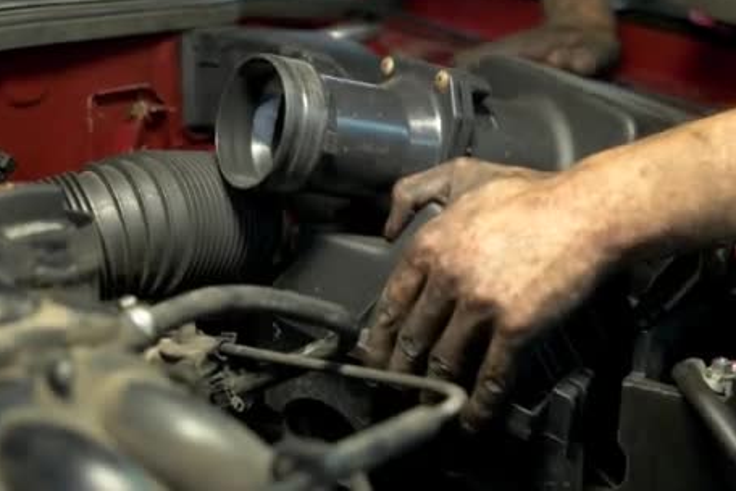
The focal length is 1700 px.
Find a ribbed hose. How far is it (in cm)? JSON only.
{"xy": [171, 222], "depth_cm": 109.4}
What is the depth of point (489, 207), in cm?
102.2
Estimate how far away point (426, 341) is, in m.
1.039
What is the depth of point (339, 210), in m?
1.170
